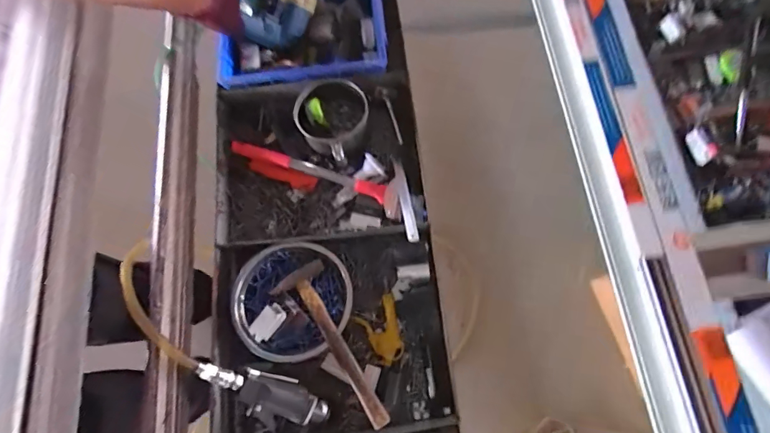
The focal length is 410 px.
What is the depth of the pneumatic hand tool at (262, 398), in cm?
63.8
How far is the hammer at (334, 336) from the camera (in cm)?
70.4
